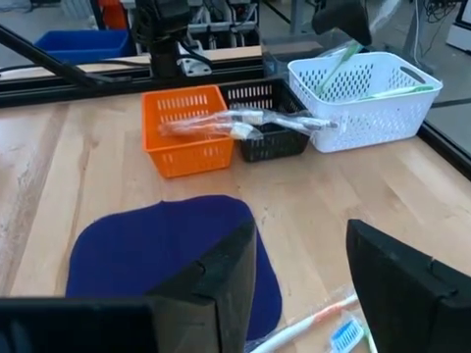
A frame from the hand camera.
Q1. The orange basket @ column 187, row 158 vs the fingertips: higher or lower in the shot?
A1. Higher

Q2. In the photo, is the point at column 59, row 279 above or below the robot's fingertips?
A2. Below

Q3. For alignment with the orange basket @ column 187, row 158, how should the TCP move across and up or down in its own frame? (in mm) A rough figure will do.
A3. Left 111 mm, then down 58 mm

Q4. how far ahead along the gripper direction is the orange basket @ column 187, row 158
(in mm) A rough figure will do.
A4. Around 278 mm

